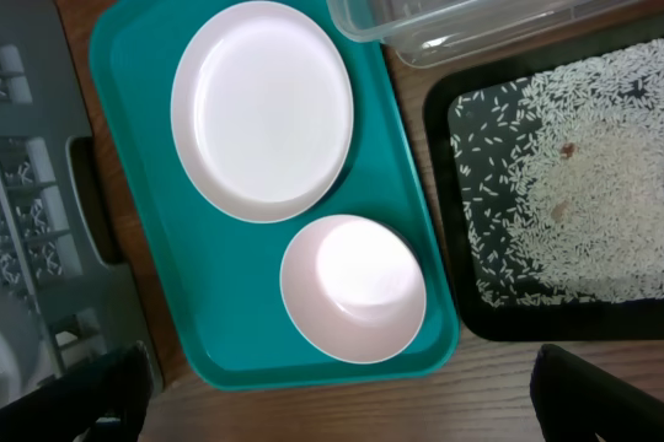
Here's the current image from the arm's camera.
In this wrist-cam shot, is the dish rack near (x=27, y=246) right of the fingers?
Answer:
No
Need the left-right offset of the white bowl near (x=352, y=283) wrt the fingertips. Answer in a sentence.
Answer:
It comes to 1.0 cm to the right.
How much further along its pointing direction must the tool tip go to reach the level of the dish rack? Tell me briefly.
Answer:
Looks like 26.8 cm.
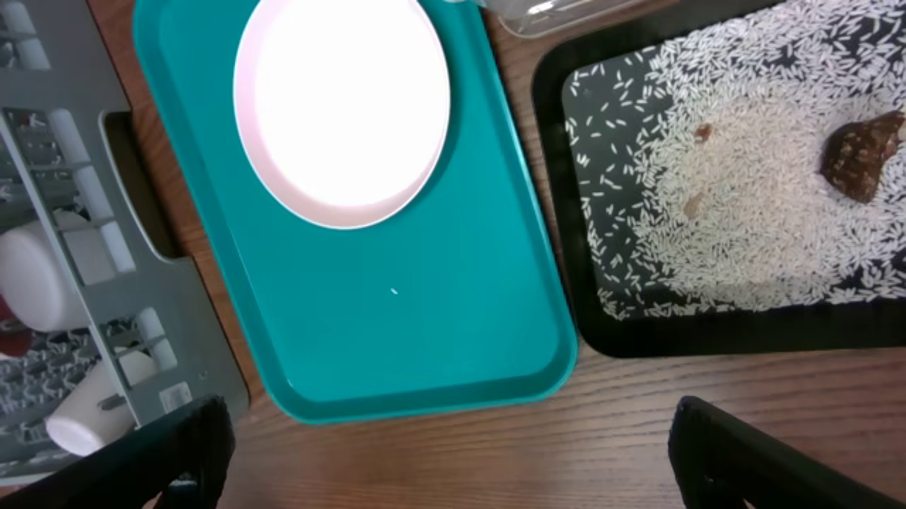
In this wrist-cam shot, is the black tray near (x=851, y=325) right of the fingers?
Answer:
Yes
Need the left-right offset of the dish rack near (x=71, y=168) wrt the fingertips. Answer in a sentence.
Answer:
It comes to 32.5 cm to the left.
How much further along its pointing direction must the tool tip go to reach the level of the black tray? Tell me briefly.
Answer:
Looks like 14.3 cm.
